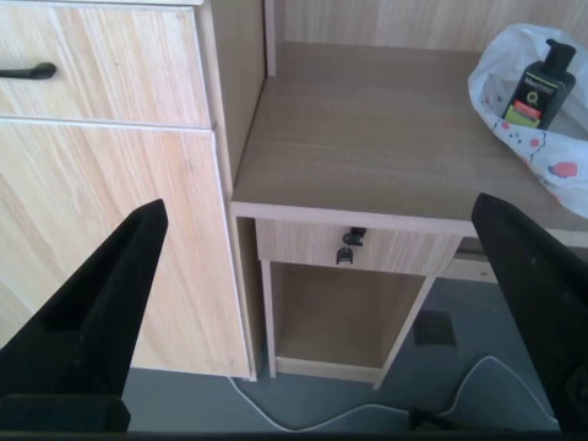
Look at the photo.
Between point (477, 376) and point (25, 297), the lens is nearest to point (25, 297).
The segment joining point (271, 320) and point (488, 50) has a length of 63.0 centimetres.
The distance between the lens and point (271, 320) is 83.0 centimetres.
